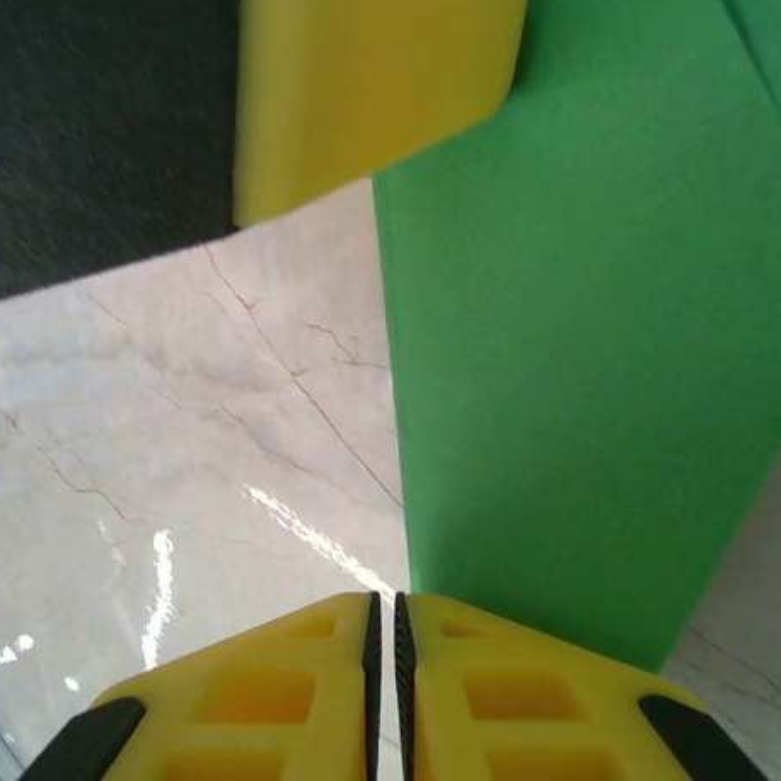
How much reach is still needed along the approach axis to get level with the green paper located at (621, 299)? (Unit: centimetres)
0.7 cm
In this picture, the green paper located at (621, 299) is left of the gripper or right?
Right
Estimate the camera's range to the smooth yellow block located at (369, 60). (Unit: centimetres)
5.4 cm
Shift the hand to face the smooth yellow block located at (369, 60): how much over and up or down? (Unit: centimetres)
Left by 0.2 cm; up by 7.1 cm
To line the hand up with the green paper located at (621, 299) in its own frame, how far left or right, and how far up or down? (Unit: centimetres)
Right by 2.7 cm; up by 4.6 cm
